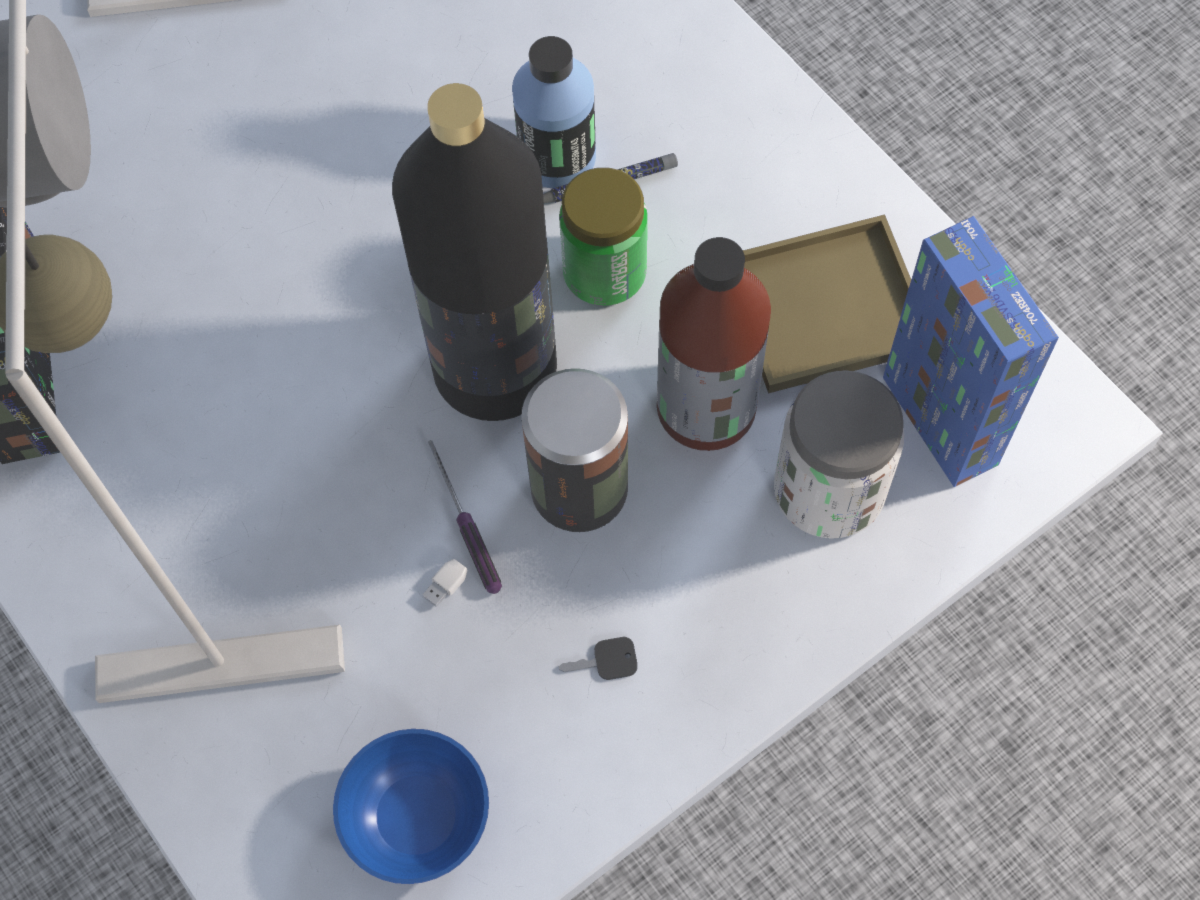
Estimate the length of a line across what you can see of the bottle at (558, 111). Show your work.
True span ≈ 5.6 cm
Edge pixels: (514, 114), (594, 110)
Span in pixels = √((594 - 514)² + (114 - 110)²) = 80 px
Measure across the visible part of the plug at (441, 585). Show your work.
True span ≈ 3.2 cm
Edge pixels: (429, 600), (460, 564)
Span in pixels = √((460 - 429)² + (600 - 564)²) = 48 px
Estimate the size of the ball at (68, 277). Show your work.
True span ≈ 5.3 cm
Edge pixels: (68, 238), (68, 350)
Span in pixels = 350 - 238 = 112 px
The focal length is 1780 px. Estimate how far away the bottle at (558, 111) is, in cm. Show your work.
Depth = focal length × true span / span in pixels = 1780 × 5.6 / 80 = 124.6 cm
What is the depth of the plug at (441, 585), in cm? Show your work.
Depth = focal length × true span / span in pixels = 1780 × 3.2 / 48 = 118.7 cm
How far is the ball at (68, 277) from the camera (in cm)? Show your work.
Depth = focal length × true span / span in pixels = 1780 × 5.3 / 112 = 84.2 cm
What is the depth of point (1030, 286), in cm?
228.5
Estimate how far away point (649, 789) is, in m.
1.125
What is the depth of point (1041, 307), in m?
2.272
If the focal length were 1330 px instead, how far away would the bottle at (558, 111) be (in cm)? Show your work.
Depth = focal length × true span / span in pixels = 1330 × 5.6 / 80 = 93.1 cm
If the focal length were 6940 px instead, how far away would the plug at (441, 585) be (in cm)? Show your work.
Depth = focal length × true span / span in pixels = 6940 × 3.2 / 48 = 462.7 cm
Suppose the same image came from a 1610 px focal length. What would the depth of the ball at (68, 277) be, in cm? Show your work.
Depth = focal length × true span / span in pixels = 1610 × 5.3 / 112 = 76.2 cm
